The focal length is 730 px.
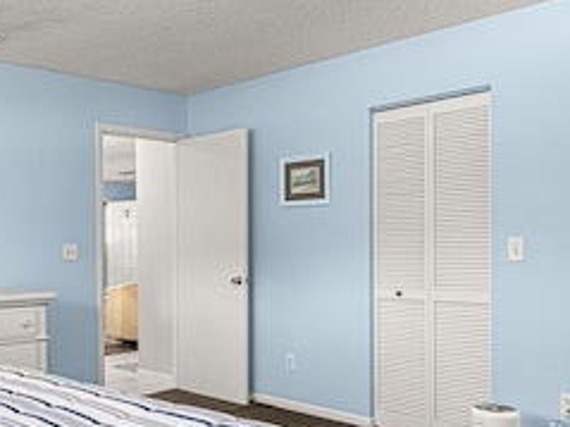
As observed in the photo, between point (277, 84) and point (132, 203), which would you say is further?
point (132, 203)

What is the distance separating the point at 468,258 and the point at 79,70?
279 centimetres

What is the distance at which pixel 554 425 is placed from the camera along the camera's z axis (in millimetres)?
4027

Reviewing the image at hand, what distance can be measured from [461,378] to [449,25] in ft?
6.61

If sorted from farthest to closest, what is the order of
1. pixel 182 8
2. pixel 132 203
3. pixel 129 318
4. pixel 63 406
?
pixel 132 203 → pixel 129 318 → pixel 182 8 → pixel 63 406

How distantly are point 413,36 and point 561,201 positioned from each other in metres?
1.31

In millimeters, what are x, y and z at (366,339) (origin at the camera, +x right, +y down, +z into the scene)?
(492, 823, 4824)

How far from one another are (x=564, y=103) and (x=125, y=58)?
255cm

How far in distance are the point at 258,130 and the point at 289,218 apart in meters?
0.71

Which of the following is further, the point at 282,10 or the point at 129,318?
the point at 129,318

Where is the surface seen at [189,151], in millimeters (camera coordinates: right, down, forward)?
(-780, -487, 5780)

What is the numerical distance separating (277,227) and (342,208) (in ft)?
1.87

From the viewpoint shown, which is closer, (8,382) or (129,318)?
(8,382)

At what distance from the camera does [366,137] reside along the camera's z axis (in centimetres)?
486

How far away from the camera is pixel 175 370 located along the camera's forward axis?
586cm

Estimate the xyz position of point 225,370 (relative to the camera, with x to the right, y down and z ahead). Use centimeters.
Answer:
(-47, 119, 546)

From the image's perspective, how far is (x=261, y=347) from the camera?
5.42 metres

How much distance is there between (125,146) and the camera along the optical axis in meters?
8.36

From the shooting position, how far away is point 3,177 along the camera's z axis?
457cm

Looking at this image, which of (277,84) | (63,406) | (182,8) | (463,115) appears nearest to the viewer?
(63,406)

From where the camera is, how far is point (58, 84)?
4935 mm

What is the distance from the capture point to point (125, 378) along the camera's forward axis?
618 centimetres

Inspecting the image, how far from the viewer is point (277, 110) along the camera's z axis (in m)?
5.32
